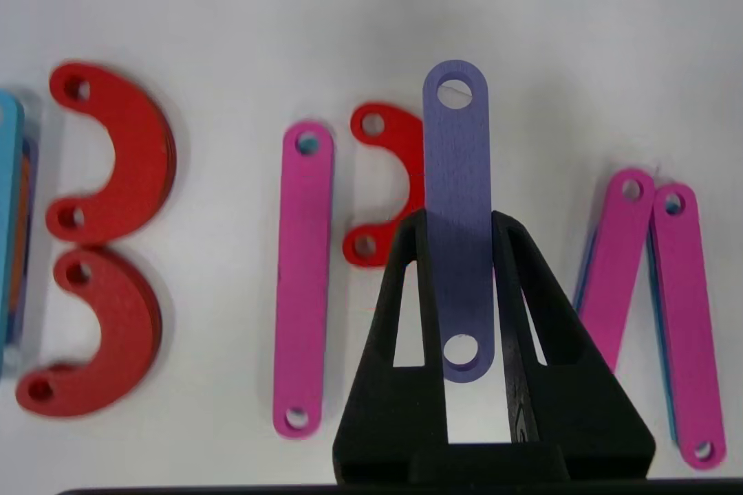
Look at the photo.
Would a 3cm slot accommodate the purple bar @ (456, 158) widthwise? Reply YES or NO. YES
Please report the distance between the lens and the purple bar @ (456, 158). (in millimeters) The depth is 119mm.
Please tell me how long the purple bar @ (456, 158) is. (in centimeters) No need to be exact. 9cm or so.
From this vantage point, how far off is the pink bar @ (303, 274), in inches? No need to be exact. 7in.
